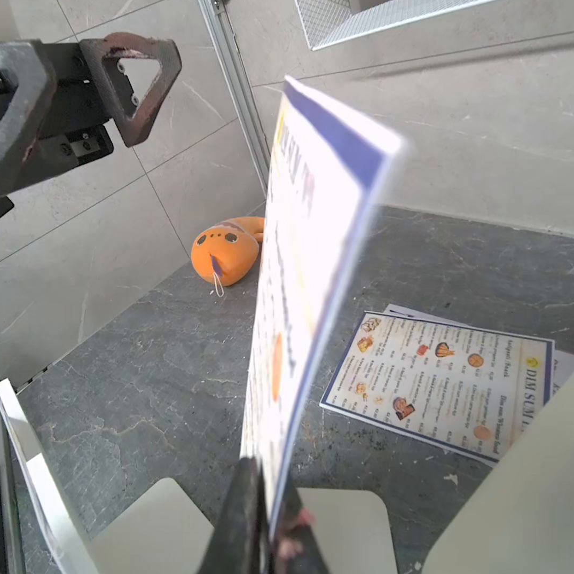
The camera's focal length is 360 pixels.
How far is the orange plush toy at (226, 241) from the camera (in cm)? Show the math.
True size ≈ 9.6 cm
Edges: (212, 226), (251, 267)
Apparent size = √((251 − 212)² + (267 − 226)²) = 57 px
Distance = focal length × true size / apparent size = 360 × 9.6 / 57 = 60.6 cm
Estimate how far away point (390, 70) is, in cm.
55.4
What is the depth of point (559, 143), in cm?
44.3
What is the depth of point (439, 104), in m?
0.526
